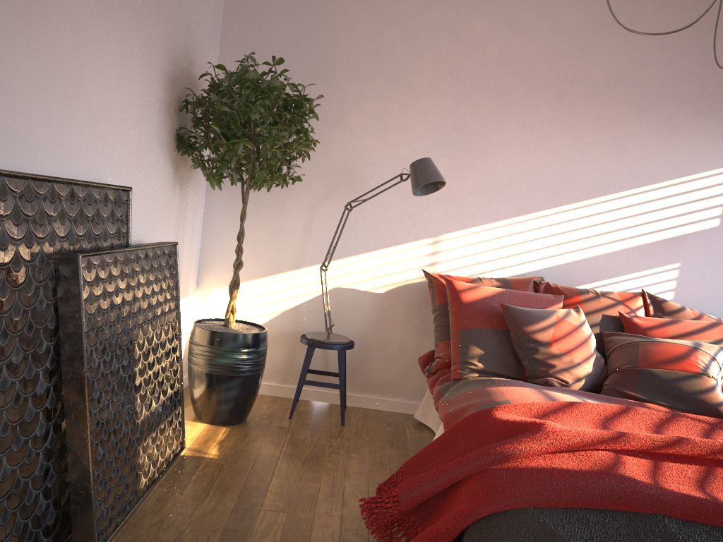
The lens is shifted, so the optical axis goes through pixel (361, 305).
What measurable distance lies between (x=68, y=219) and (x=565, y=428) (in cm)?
182

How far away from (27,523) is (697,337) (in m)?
3.32

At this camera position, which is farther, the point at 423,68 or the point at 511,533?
the point at 423,68

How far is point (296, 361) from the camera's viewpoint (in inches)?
163

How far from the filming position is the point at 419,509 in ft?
7.33

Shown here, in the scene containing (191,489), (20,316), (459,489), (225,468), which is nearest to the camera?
(20,316)

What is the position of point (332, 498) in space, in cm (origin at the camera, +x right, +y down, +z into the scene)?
(-13, 86, 278)

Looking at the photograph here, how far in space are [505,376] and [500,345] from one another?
17 centimetres

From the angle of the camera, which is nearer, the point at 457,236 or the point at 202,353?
the point at 202,353

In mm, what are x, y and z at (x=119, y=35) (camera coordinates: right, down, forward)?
(-943, -1052, 2438)

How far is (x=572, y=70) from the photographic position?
3.87m

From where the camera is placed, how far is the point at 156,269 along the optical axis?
8.89 feet

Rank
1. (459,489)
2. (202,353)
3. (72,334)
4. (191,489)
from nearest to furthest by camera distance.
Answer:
(72,334), (459,489), (191,489), (202,353)

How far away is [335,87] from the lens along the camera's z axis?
3.90m

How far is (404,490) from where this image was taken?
2.13m

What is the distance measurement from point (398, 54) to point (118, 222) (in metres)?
2.22

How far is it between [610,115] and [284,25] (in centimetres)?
210

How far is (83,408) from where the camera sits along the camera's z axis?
6.67ft

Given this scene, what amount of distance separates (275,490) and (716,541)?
1.72 m

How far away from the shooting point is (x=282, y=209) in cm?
401

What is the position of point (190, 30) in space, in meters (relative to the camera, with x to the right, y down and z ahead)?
(-0.90, -1.44, 3.28)

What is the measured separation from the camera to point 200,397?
11.2 ft
